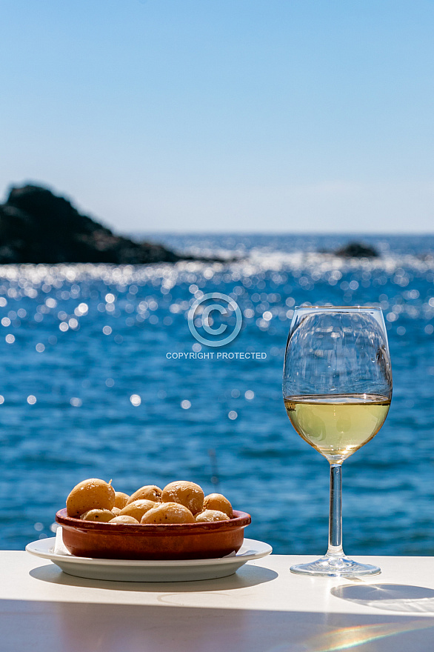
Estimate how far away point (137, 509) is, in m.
1.191
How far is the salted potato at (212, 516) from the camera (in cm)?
117.7
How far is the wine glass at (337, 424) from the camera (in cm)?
119.4
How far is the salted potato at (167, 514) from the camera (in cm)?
116.5
